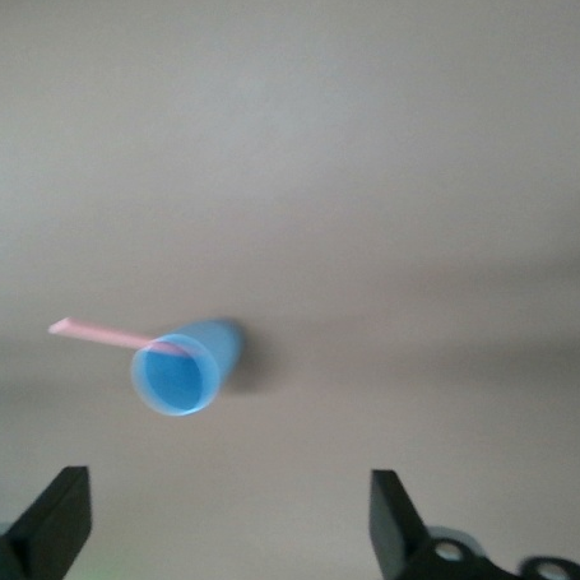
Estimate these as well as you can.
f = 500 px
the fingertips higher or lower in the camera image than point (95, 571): higher
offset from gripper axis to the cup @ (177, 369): 0.081 m left, 0.051 m down
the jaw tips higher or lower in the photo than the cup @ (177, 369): lower
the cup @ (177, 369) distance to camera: 0.521 m
